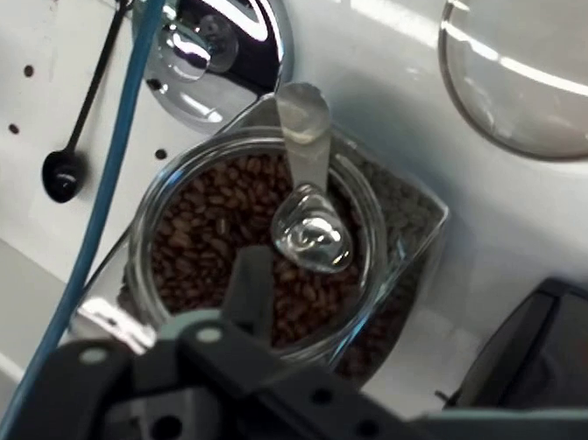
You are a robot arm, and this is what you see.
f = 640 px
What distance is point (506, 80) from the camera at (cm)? 36 cm
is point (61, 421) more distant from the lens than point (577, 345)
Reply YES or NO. NO
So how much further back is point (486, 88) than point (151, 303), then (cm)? 6 cm
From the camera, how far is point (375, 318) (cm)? 35 cm
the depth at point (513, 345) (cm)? 34 cm
